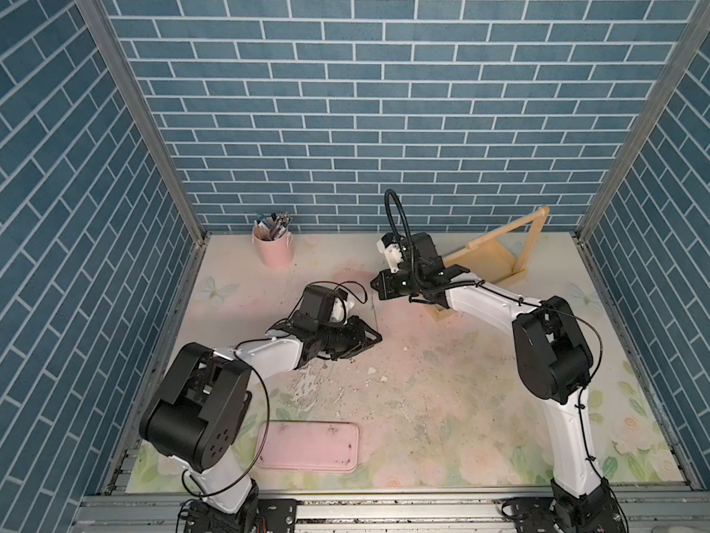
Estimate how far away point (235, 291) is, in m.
1.099
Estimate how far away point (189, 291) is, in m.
1.111
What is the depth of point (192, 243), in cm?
126.1
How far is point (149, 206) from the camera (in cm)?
100.9
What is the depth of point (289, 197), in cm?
116.8
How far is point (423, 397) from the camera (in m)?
0.914
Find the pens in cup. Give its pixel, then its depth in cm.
(275, 225), 102.1 cm
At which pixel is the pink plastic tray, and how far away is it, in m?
(283, 445), 0.821 m
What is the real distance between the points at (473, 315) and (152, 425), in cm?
49.9
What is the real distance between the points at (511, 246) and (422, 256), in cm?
50.8
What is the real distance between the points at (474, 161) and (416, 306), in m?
0.413
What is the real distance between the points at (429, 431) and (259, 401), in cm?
38.1
